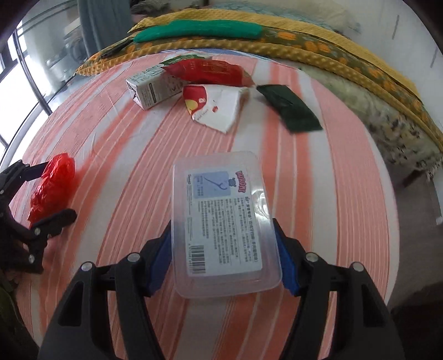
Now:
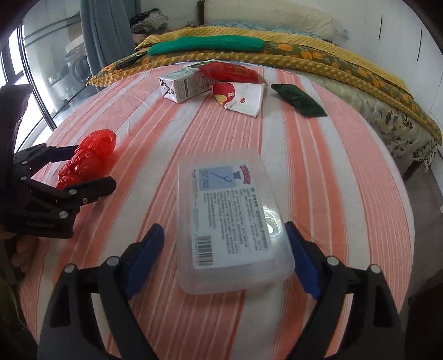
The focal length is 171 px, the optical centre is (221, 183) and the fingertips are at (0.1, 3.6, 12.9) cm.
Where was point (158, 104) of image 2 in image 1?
[126, 110]
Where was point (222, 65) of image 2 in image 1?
[194, 64]
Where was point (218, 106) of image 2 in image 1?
[186, 116]
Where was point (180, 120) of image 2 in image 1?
[141, 135]
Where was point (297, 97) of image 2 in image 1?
[287, 105]
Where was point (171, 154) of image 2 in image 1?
[124, 183]
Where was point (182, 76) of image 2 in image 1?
[148, 79]
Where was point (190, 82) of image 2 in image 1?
[156, 86]
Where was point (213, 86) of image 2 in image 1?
[184, 89]
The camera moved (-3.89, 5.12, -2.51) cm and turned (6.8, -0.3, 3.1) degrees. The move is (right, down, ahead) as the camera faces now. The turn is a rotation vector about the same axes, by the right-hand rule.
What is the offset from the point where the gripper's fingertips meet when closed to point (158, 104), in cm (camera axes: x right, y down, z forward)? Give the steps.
Same point in image 1: (126, 110)
Lens distortion: significant, but it mostly cancels in the depth
Without the rotation = (126, 110) rotated by (-6.8, 0.3, -3.1) degrees = (128, 138)
Shift in y = 138 - 104 = 34 px
Pixels from centre = 138 - 183 = -45 px
Depth = (focal length · move down - pixels from centre · move ahead) / shift = (171 · 5.12 - (-45) · (-2.51)) / 34 = (875.52 - 112.95) / 34 = 762.57 / 34 = 22.4 cm
Right of the camera ≈ -9.4 cm
Down from the camera ≈ -11.8 cm
Offset = (right, down, depth) - fingertips = (-9.4, -11.8, 22.4) - (0.1, 3.6, 12.9) = (-9.5, -15.4, 9.5) cm
If I closed now, would that point be between the fingertips? no
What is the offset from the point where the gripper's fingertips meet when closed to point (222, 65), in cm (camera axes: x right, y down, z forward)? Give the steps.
Same point in image 1: (194, 64)
Lens distortion: too large to triangulate
Depth by eye ≈ 20.2 cm
Right of the camera ≈ 0.2 cm
Down from the camera ≈ -16.8 cm
Offset = (right, down, depth) - fingertips = (0.2, -16.8, 20.2) - (0.1, 3.6, 12.9) = (0.1, -20.4, 7.3) cm
If I closed now, would that point be between the fingertips? no
